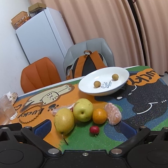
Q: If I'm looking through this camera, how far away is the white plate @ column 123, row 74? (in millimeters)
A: The camera is 406 millimeters from the white plate @ column 123, row 74.
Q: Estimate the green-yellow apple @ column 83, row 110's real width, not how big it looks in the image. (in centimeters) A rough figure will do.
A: That'd be about 5 centimeters.
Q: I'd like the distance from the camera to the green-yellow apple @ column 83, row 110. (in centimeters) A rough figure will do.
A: 27 centimeters, roughly.
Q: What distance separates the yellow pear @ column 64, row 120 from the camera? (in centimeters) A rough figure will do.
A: 26 centimeters.
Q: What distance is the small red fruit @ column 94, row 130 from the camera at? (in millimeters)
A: Roughly 244 millimeters from the viewpoint.
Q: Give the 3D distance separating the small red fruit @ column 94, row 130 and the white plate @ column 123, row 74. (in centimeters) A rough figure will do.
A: Estimated: 27 centimeters.
